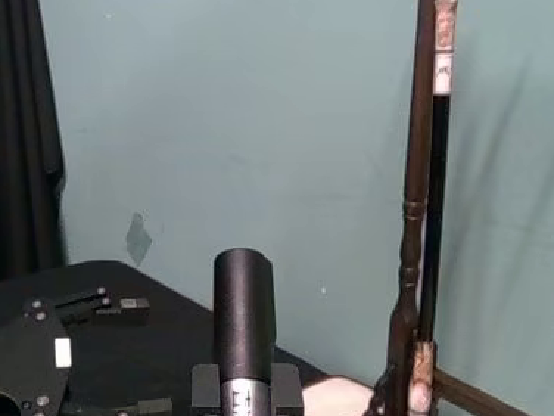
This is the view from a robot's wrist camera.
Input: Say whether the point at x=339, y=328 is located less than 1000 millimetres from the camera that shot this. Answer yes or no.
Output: yes
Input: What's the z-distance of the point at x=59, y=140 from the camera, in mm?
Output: 885 millimetres, roughly.
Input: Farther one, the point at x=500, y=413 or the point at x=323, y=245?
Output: The point at x=323, y=245 sits farther back.
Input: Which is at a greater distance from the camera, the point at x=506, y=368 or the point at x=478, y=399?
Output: The point at x=506, y=368 is the farther one.
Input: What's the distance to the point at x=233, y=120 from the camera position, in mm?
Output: 592 millimetres, roughly.
